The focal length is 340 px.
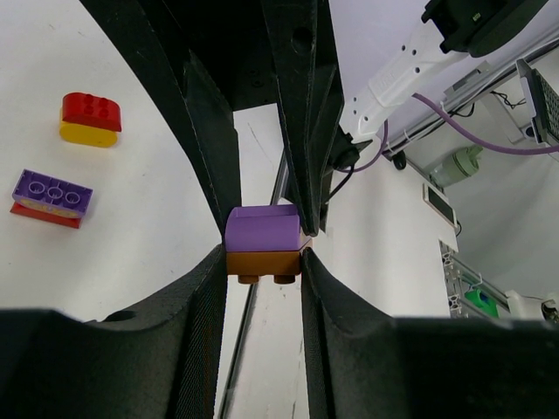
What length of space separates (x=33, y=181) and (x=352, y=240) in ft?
1.752

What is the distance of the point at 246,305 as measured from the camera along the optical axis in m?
0.466

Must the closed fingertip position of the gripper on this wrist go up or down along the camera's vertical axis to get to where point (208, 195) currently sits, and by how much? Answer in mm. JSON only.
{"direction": "up", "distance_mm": 24}

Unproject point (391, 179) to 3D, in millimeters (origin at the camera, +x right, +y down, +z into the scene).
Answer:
(299, -85, 900)

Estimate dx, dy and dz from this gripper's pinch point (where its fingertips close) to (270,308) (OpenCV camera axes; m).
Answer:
(-0.005, 0.119, 0.332)

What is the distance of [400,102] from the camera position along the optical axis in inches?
18.96

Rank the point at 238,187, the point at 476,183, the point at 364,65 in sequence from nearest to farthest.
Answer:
the point at 238,187 < the point at 364,65 < the point at 476,183

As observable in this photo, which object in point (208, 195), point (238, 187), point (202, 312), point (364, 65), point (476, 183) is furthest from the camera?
point (476, 183)

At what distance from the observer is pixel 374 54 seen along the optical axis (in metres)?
0.764

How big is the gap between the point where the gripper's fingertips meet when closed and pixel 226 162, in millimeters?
47

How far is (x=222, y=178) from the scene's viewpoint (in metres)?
0.153

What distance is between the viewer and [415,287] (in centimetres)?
74.5

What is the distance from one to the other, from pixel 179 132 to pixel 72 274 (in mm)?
296

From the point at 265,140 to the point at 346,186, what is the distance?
222 millimetres

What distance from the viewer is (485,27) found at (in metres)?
0.356

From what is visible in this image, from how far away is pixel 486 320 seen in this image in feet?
0.112

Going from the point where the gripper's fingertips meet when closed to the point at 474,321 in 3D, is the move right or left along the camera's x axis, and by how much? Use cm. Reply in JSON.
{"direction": "right", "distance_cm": 2.6}

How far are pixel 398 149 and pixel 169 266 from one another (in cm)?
70.2

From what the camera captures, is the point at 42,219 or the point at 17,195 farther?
the point at 42,219

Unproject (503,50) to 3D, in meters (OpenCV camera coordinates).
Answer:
(0.456, -0.327, 0.684)

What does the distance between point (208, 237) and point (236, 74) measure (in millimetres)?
339

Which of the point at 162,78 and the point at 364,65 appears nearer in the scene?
the point at 162,78

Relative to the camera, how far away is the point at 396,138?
2.967 feet

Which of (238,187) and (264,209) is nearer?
(264,209)

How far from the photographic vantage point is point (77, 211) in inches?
13.56

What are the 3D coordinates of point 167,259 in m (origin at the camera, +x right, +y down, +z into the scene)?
(-0.138, 0.060, 0.425)

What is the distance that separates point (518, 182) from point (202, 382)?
1356 mm
